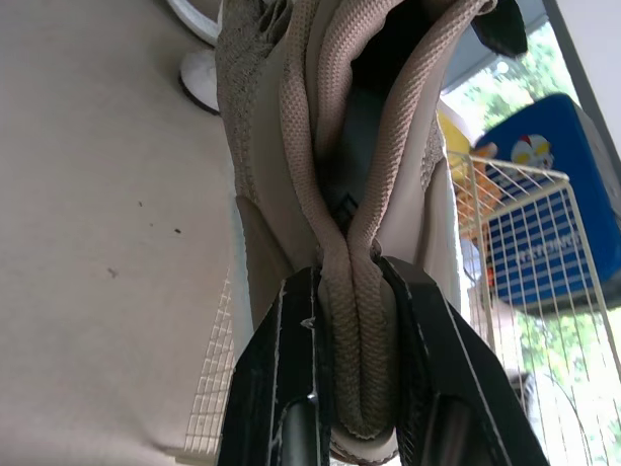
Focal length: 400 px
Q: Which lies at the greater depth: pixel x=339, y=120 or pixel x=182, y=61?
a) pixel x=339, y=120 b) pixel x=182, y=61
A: b)
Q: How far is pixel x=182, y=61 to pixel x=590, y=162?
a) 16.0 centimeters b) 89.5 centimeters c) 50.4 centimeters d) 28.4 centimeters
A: c)
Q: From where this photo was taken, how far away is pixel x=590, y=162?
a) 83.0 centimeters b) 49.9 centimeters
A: b)
